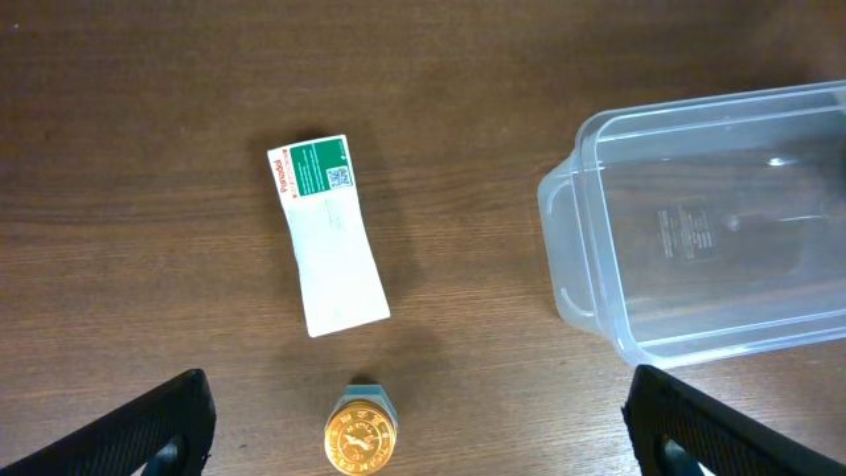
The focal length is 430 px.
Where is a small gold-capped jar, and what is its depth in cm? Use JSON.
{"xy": [360, 442], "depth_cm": 23.3}
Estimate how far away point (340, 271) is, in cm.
26.0
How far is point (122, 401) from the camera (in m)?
0.273
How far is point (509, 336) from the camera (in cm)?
30.2
